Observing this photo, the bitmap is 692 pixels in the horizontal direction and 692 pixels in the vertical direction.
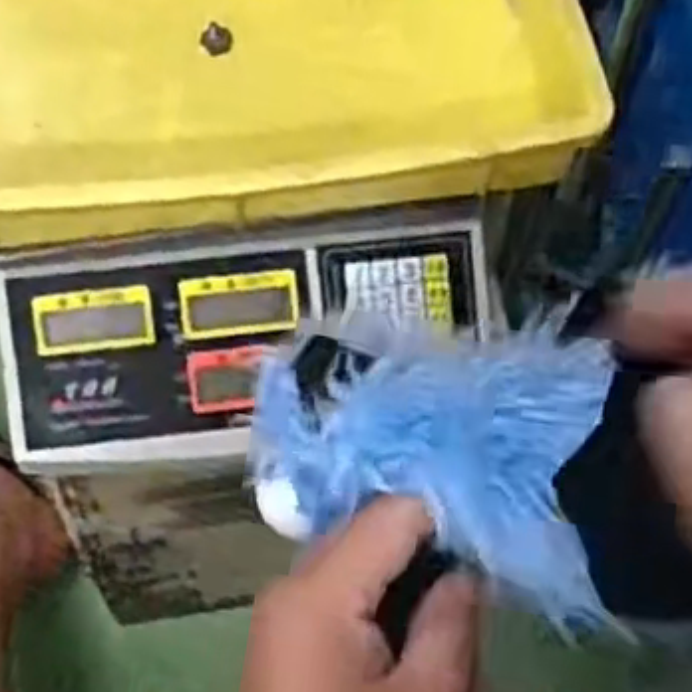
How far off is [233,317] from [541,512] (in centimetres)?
29.2

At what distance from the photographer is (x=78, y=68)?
62.6cm

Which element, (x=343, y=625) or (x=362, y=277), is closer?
(x=343, y=625)

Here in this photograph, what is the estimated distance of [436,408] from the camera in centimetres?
36.0

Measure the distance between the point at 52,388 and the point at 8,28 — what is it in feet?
0.665

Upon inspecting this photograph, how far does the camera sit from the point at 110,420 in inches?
24.30

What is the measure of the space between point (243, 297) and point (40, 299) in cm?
10.7

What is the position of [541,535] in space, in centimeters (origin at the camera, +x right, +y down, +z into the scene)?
(6.0, 5.8, 35.8)

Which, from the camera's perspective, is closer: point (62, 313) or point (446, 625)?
point (446, 625)

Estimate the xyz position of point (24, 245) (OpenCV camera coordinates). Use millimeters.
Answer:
(-156, -49, 554)

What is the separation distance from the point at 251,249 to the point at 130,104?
0.348 ft

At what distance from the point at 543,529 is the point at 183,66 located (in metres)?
0.379

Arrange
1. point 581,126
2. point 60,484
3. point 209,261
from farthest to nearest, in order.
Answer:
point 60,484, point 209,261, point 581,126

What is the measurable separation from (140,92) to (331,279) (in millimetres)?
148

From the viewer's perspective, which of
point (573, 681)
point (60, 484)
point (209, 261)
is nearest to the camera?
point (209, 261)

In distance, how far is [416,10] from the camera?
662mm

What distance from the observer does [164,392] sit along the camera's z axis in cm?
61.3

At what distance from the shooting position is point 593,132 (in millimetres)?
551

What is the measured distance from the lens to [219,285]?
61.3 cm

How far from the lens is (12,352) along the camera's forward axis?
60.6cm

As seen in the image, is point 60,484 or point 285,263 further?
point 60,484

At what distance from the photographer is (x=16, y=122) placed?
1.995 ft

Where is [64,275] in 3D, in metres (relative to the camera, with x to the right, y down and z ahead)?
(-0.147, -0.037, 0.595)
